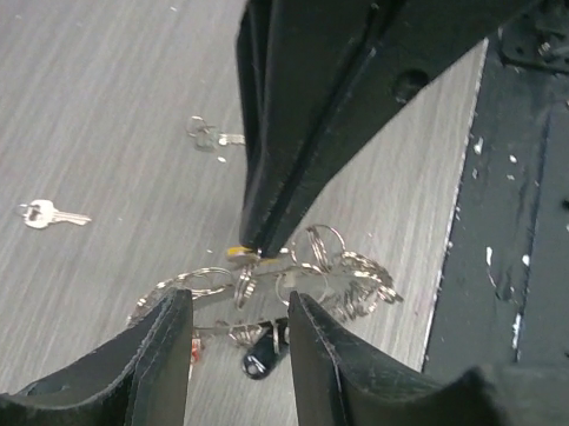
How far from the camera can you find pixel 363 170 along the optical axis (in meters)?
0.383

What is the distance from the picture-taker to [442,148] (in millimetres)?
393

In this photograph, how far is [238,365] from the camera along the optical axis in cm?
31.9

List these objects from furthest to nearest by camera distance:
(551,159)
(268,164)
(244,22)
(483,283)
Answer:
(551,159) → (483,283) → (244,22) → (268,164)

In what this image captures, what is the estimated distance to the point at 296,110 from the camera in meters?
0.122

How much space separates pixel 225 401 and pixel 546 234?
0.270m

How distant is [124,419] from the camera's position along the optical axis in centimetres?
6.2

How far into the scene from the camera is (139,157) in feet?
1.254

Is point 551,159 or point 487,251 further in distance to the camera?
point 551,159

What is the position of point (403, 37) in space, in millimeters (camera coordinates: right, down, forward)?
(25, -38, 104)

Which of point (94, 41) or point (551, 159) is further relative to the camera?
point (94, 41)

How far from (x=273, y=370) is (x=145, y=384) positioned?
25.7 centimetres

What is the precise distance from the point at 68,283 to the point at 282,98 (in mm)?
286

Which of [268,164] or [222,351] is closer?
[268,164]

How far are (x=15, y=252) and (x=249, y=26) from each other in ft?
0.950

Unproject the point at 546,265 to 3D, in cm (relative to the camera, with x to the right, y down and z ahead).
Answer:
(19.4, 3.9, 35.5)

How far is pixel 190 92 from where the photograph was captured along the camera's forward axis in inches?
16.09

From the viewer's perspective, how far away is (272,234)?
0.155 metres

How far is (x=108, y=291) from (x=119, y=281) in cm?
1.0

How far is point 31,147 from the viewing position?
384mm

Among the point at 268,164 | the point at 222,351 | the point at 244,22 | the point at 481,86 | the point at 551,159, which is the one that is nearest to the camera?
the point at 268,164

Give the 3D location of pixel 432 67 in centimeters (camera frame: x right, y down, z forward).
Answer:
(3.4, -3.3, 11.0)

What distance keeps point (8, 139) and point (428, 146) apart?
0.356 m
